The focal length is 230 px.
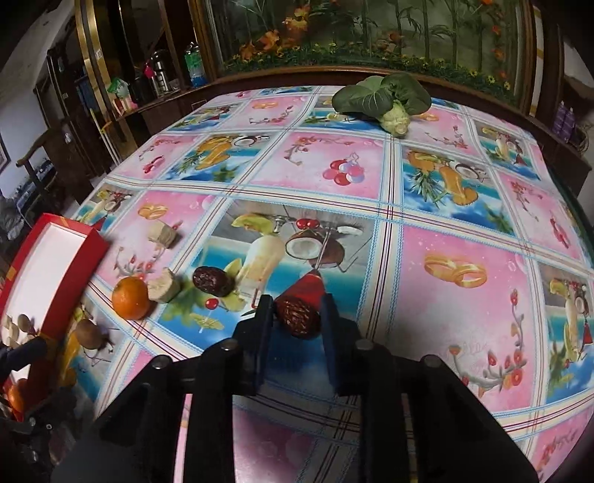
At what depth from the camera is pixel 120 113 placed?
4.059 ft

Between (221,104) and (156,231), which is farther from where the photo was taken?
(221,104)

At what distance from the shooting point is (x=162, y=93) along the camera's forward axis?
1.199 metres

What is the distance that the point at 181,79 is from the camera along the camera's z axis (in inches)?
41.71

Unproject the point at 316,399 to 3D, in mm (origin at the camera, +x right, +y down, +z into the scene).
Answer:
(11, 78, 96)

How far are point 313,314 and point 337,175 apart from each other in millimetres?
142

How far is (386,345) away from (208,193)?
0.669 feet

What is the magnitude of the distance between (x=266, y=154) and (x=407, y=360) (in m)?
0.247

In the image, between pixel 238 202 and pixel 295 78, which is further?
pixel 295 78

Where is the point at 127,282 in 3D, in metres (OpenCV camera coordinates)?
(-0.116, 0.026, 0.126)

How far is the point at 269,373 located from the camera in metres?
0.108

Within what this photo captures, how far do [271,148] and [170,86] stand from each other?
161.3 cm

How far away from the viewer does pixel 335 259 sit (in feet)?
0.491

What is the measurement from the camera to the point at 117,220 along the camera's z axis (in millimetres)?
219

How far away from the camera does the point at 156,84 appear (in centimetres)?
113.1

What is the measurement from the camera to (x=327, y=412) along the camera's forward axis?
0.091m

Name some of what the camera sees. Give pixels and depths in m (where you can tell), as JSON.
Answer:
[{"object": "pale chunk", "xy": [163, 287], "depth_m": 0.135}, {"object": "leafy green vegetable", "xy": [382, 99], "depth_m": 0.238}, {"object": "kiwi", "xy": [88, 333]}, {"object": "dark red date", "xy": [297, 318], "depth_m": 0.115}]

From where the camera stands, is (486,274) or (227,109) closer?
(486,274)
